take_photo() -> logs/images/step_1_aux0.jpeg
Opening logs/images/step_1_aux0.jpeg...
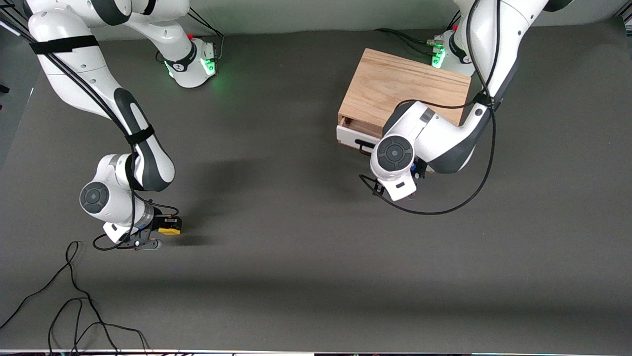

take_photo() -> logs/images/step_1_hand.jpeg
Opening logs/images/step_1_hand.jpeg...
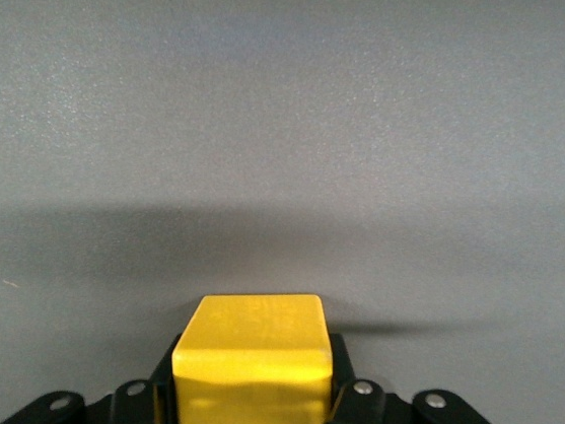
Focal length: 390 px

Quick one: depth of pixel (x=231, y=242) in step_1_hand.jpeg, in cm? It's roughly 15.8 cm from the lens.
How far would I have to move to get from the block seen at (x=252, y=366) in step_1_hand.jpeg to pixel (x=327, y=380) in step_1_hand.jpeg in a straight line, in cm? Roughly 2.2 cm in a straight line.
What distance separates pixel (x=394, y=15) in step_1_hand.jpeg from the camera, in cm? It's 14.9 cm away.
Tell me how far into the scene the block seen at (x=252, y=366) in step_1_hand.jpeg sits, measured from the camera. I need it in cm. It's about 11.0 cm away.
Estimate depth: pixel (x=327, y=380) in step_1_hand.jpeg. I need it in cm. Looks like 11.1 cm.
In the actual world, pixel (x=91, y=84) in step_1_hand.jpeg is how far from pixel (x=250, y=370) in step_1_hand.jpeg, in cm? Roughly 12.0 cm in a straight line.
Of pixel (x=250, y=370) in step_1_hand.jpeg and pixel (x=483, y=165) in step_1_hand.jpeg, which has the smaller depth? Pixel (x=250, y=370) in step_1_hand.jpeg sits closer.
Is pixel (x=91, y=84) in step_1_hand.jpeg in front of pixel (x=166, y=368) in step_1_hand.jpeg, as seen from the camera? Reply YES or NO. NO.
